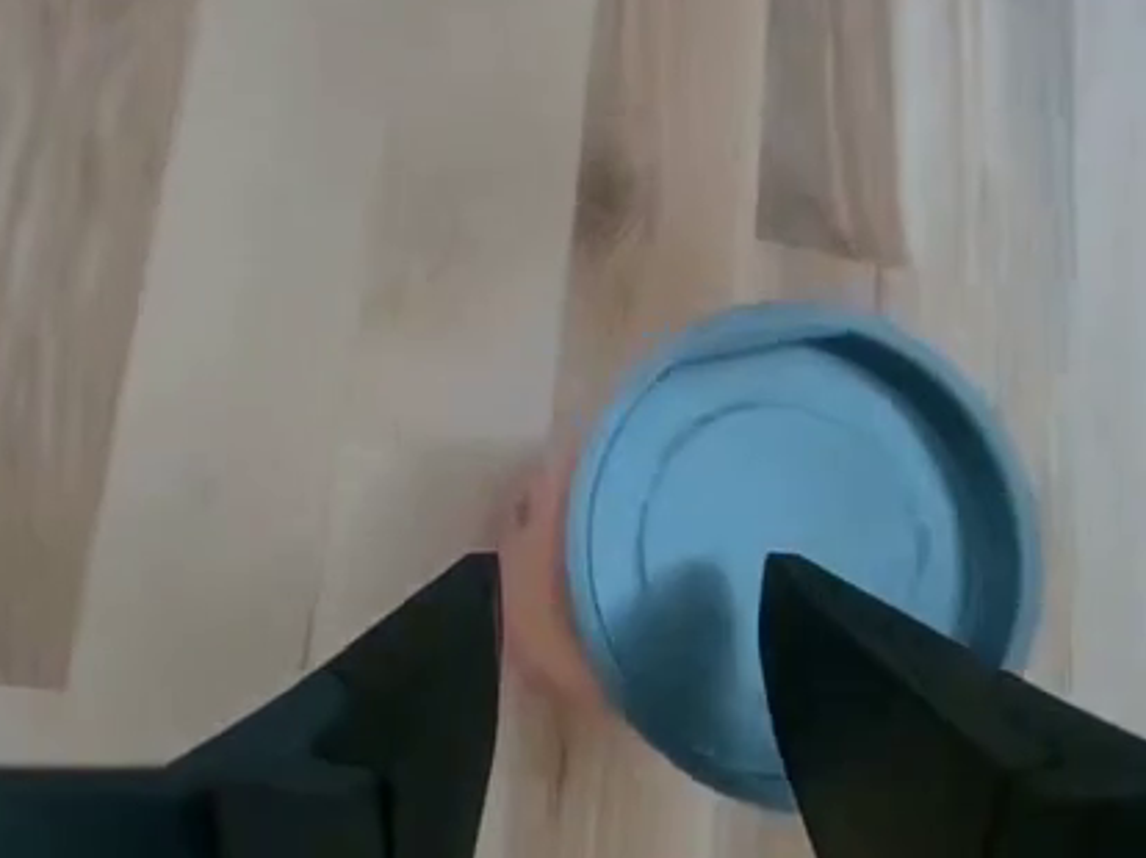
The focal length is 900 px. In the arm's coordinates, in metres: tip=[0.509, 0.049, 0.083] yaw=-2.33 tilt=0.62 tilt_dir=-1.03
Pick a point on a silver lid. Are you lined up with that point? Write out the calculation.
Silver lid: at (759, 480)
Spot straight below the gripper: (597, 605)
Error right in the picture ≈ 0.025 m
Error up in the picture ≈ 0.018 m
Picture right, in the arm's axes = (cos(yaw), sin(yaw)) = (cos(-2.33), sin(-2.33)) = (-0.688, -0.725)
Picture up, in the arm's axes = (-sin(yaw), cos(yaw)) = (0.725, -0.688)
Move = error right × picture right + error up × picture up = 0.025 × (-0.688, -0.725) + 0.018 × (0.725, -0.688) = (-0.004, -0.031) m
Target = tip + move = (0.509, 0.049) + (-0.004, -0.031) = (0.505, 0.018) m
Distance to move = √((-0.004)² + (-0.031)²) = 0.031 m
Lined up (within 0.02 m)? 0.031 ≥ 0.02, so no
